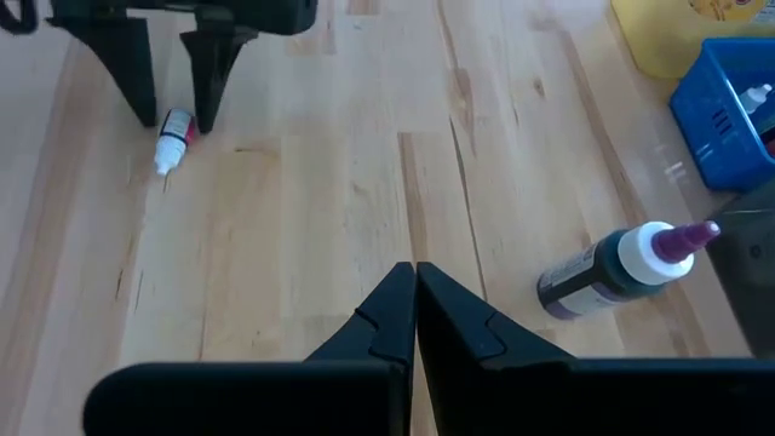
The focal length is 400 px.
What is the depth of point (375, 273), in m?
0.259
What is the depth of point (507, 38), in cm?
35.9
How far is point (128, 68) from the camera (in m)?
0.256
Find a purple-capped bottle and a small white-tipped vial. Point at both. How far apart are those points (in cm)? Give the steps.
Purple-capped bottle: pixel (620, 271), depth ≈ 18.9 cm
Small white-tipped vial: pixel (178, 127), depth ≈ 27.1 cm
Gap across the image ≈ 27.1 cm
Depth gap = 27.1 - 18.9 = 8.2 cm
Straight-line distance = sqrt(gap across the image^2 + depth gap^2) = sqrt(27.1^2 + 8.2^2) = 28.3 cm
